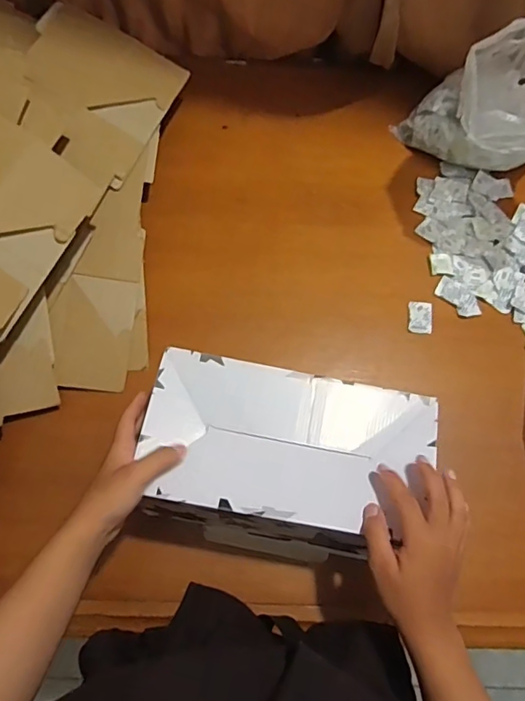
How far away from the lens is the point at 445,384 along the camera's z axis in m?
0.615

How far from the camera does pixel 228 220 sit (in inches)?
26.82

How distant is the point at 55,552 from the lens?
389mm

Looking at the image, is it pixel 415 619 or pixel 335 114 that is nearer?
pixel 415 619

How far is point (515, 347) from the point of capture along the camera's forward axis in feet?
2.064

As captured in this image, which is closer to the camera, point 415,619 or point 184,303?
point 415,619

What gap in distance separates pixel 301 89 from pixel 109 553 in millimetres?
684

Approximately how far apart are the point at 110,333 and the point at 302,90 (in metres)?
0.464

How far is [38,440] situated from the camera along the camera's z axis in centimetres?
57.7

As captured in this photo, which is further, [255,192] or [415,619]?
[255,192]

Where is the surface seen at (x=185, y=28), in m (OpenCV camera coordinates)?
(-0.109, -0.446, 0.762)

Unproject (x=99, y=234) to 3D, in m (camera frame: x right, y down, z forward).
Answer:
(-0.198, -0.135, 0.634)

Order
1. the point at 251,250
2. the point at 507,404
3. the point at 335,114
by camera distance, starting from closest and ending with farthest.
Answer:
the point at 507,404 < the point at 251,250 < the point at 335,114

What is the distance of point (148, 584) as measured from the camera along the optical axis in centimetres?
52.6

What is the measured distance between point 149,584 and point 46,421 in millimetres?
217

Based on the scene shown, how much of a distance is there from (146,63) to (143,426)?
50.4 centimetres

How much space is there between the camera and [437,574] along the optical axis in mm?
416

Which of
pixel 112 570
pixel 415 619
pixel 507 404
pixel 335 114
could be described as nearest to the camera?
pixel 415 619

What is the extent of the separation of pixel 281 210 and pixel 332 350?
7.96 inches

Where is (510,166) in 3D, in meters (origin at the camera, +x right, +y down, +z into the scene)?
(0.332, -0.242, 0.713)

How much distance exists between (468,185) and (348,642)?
584 millimetres

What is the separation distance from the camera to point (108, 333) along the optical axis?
610 millimetres

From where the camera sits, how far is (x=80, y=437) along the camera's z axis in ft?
1.920
